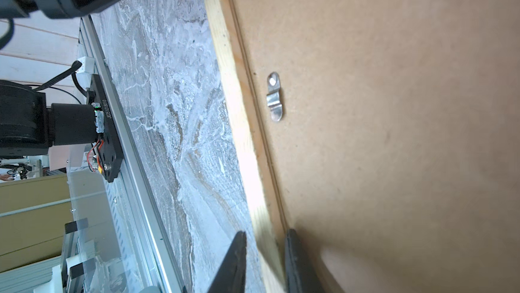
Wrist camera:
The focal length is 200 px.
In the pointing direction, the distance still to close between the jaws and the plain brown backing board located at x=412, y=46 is 7mm.
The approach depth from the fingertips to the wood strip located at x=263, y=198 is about 16mm.
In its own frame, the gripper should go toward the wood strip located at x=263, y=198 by 1mm right and 10mm up.
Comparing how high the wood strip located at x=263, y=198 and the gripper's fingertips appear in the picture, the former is higher.
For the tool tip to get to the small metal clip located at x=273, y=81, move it 6mm right, 61mm up and 40mm forward.
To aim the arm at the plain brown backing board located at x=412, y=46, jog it 50mm right and 80mm up.
